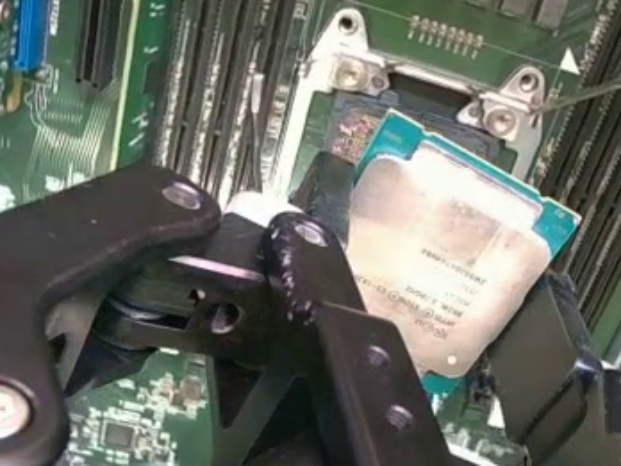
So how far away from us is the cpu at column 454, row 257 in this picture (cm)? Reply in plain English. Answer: Approximately 14.0 cm.
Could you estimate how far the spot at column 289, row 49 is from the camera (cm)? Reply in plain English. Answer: Close to 21.5 cm.
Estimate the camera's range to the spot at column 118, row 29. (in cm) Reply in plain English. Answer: 21.8 cm or so.
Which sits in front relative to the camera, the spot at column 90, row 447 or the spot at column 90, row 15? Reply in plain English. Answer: That would be the spot at column 90, row 15.
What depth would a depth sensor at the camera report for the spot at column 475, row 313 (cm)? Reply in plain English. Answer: About 14.4 cm.
